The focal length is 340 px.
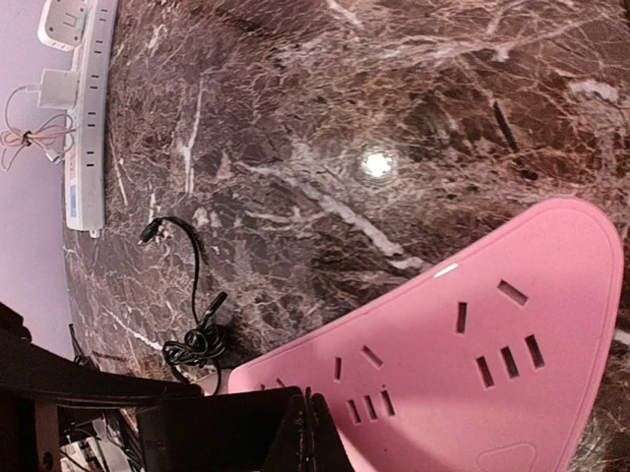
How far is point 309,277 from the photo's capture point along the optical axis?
0.141m

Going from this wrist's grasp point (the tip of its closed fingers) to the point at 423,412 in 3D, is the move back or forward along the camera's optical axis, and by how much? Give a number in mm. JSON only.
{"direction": "back", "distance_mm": 20}

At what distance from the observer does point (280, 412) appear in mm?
94

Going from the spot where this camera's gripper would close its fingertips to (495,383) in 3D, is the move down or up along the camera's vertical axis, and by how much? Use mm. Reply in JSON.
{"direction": "up", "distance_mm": 20}

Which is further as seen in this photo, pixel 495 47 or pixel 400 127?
pixel 400 127

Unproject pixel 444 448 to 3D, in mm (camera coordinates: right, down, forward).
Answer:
(35, 53, 68)

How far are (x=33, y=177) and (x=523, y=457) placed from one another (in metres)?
0.719

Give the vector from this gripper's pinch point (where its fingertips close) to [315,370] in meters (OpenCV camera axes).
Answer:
(0.003, -0.010, 0.007)

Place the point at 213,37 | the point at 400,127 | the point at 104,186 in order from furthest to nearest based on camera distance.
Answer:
1. the point at 104,186
2. the point at 213,37
3. the point at 400,127

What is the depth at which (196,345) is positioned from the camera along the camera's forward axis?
7.71 inches

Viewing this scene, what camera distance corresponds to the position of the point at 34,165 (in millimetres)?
477

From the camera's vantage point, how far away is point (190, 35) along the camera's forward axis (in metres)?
0.185

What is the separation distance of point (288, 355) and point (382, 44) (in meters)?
0.115

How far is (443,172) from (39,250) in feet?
2.298

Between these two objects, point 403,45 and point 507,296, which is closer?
point 507,296

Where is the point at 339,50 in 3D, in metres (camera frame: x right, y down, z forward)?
(0.013, -0.074, 0.119)

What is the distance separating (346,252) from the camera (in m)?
0.128

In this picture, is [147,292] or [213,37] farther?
[147,292]

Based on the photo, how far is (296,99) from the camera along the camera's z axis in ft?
0.444

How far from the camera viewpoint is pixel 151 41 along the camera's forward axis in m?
0.223

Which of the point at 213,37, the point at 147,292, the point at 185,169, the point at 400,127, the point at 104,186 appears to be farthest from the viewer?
the point at 104,186

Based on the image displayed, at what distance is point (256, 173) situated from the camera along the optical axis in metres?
0.156

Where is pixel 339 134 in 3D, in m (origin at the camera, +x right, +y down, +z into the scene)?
(0.013, -0.039, 0.124)

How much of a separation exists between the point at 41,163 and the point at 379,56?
64.5 cm

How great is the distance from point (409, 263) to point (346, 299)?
0.031m

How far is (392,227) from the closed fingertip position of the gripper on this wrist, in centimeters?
6.6

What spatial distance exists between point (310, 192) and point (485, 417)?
103 millimetres
